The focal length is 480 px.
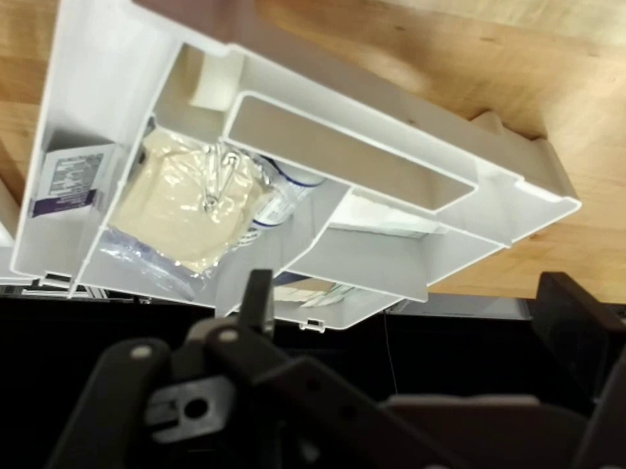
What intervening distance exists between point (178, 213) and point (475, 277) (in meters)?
0.267

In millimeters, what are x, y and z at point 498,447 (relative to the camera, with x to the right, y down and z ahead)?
(32, 37, 83)

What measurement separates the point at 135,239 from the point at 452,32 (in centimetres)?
20.1

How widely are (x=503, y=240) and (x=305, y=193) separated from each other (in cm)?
10.9

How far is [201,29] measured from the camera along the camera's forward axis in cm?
14.1

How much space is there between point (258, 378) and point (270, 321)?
0.035 metres

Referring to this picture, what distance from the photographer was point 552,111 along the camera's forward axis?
0.761ft

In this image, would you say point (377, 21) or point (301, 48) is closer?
point (301, 48)

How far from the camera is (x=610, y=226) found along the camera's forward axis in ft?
1.102

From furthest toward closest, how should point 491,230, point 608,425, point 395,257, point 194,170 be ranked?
point 395,257 → point 491,230 → point 194,170 → point 608,425

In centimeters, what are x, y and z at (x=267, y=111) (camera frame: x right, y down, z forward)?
(-1.9, -5.1, 19.9)

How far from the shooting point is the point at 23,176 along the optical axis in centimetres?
26.1

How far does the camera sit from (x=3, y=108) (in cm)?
21.7

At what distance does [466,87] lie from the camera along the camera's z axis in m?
0.216

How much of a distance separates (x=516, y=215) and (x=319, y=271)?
0.351 ft

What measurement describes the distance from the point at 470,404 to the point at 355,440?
3.1 cm

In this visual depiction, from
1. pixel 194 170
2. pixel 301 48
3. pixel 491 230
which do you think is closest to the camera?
pixel 301 48

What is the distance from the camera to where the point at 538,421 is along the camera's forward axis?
0.090 meters

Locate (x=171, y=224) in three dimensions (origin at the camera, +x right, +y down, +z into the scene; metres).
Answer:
(-0.071, -0.005, 0.240)

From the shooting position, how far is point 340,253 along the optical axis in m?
0.276

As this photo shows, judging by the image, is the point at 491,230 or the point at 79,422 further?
the point at 491,230

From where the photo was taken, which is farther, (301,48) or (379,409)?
(301,48)

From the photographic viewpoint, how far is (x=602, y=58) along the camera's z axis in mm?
206
